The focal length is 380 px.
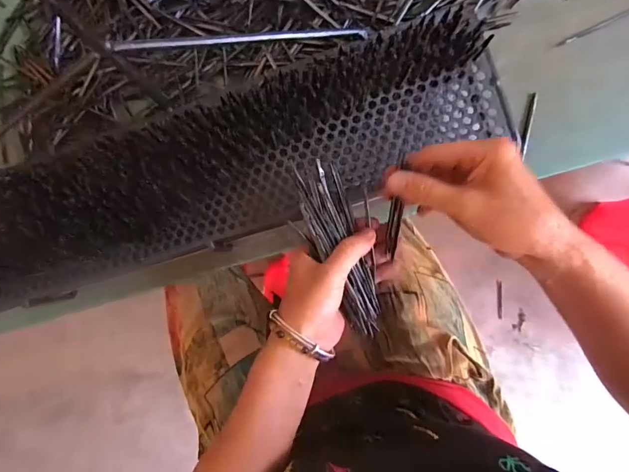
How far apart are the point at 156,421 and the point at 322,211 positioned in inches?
45.92

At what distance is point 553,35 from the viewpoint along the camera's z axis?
1.467 feet

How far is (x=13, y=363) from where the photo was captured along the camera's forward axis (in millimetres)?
1104

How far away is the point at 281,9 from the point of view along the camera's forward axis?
433mm

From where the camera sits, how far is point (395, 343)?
472 millimetres

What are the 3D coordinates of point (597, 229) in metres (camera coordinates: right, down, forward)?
(0.664, -0.015, 0.975)

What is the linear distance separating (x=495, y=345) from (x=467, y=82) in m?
0.92

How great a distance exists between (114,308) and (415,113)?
1087mm

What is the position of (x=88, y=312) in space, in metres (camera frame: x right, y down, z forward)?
(-0.685, 0.231, 1.070)

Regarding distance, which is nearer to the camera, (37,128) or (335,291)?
(335,291)

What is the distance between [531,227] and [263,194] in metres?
0.22

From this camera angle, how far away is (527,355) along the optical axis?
1.06 m

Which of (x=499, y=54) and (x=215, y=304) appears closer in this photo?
(x=499, y=54)

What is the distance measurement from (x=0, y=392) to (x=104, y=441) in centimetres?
37.6

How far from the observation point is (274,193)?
37.0 centimetres

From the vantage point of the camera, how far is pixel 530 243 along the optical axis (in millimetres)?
275

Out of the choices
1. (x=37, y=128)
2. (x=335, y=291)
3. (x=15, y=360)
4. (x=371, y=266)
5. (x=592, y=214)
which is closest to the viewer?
(x=335, y=291)

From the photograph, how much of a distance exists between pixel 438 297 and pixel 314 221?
237mm

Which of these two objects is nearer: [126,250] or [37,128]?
[126,250]

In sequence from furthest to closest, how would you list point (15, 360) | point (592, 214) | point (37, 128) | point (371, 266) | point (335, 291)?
point (15, 360) → point (592, 214) → point (37, 128) → point (371, 266) → point (335, 291)

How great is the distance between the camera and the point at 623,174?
106.3 cm

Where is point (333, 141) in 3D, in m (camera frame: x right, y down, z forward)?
(0.017, -0.091, 0.367)

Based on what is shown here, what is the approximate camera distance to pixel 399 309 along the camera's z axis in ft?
1.54
